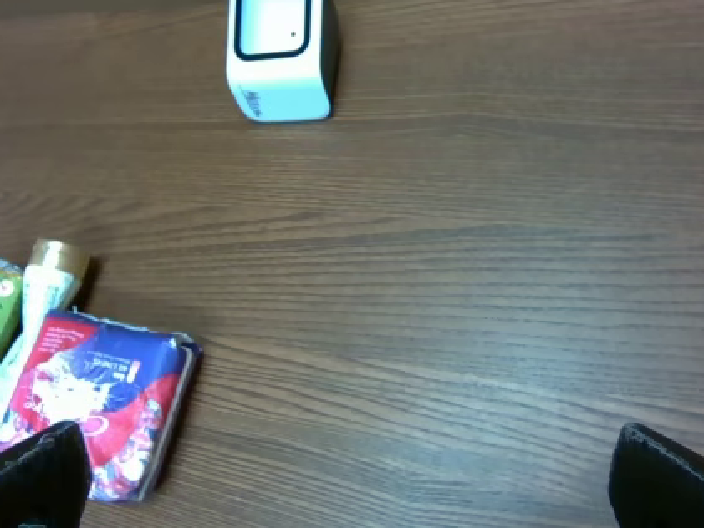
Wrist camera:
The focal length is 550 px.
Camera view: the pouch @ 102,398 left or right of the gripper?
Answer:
left
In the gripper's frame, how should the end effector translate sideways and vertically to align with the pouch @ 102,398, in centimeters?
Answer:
left by 18.0cm, then down by 18.9cm
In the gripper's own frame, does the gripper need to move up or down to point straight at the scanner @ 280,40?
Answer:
up
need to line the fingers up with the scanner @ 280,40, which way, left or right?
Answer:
left
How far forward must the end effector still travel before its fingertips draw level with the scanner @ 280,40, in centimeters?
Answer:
42.9cm
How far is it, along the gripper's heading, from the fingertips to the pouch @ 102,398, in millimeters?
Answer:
243mm
